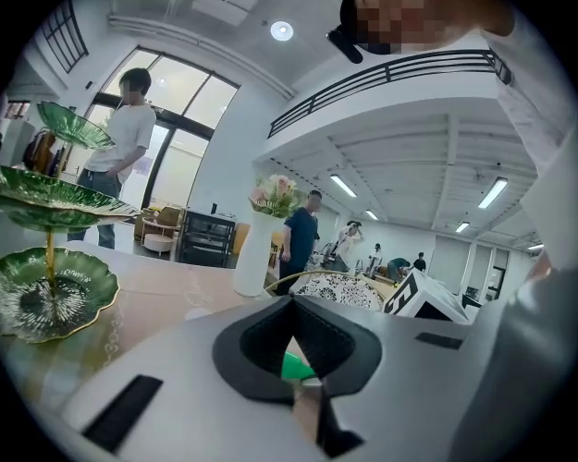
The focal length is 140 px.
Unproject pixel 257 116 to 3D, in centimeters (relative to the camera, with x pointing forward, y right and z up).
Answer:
(317.5, -86.7, 315.5)

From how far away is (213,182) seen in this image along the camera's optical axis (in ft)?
9.802

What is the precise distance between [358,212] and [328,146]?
4.402 m

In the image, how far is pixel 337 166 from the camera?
3051 mm

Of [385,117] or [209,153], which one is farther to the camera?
[209,153]

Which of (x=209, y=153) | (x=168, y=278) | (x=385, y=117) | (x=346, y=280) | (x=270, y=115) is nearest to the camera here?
(x=168, y=278)

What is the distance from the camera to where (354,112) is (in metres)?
1.300

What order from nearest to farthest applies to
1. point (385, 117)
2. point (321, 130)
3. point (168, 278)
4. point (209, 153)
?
point (168, 278)
point (385, 117)
point (321, 130)
point (209, 153)

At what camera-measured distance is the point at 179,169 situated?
8.620ft

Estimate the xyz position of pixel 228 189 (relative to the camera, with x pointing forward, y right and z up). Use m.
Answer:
(3.232, -1.487, 1.020)

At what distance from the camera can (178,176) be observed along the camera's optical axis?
2.639 m

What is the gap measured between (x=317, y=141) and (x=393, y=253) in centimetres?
530.1

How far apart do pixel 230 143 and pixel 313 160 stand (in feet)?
6.848

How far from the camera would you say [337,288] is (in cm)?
56.5

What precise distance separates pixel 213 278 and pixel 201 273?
42mm

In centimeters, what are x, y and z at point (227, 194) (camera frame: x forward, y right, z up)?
(324.5, -151.1, 90.6)

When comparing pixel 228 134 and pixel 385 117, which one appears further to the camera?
pixel 228 134

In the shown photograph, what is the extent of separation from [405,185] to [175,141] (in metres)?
5.510

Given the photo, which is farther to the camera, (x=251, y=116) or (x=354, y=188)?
(x=354, y=188)

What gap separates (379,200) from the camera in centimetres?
415.7

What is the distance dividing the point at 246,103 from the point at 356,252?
273.62 inches

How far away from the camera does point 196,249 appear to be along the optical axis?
2.036 meters

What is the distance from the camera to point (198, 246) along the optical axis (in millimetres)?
2113
